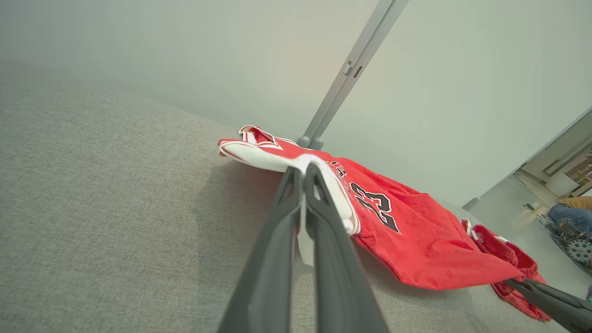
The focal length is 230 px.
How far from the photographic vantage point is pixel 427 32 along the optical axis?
57.6 cm

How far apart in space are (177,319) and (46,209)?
0.426 feet

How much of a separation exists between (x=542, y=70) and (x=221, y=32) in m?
0.98

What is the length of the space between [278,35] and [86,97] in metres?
0.41

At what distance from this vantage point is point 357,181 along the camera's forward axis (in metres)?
0.40

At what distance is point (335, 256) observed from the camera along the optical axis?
0.06m

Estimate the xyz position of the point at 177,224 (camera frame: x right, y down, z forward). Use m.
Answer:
(-0.105, 0.058, 0.198)

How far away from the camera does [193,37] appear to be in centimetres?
51.7

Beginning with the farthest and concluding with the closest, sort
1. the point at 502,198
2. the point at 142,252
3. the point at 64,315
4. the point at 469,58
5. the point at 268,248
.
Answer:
the point at 502,198 > the point at 469,58 > the point at 142,252 > the point at 64,315 > the point at 268,248

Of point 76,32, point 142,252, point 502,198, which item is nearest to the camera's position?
point 142,252

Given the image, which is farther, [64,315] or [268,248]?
[64,315]

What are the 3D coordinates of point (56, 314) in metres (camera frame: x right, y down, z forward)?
(-0.145, 0.094, 0.124)

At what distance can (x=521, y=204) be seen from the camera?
2.33 meters

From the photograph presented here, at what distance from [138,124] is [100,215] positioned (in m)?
0.14

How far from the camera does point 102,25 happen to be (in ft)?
1.57

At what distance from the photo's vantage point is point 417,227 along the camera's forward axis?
344 millimetres

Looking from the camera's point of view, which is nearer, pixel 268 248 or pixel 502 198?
pixel 268 248

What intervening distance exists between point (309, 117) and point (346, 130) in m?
0.14

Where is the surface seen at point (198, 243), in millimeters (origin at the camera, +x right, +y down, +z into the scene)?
(-84, 73, 193)

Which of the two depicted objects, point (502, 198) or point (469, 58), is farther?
point (502, 198)

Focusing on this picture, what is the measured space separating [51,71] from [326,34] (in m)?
0.52

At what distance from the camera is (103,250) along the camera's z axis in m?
0.16

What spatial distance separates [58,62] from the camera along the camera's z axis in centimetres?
51.0
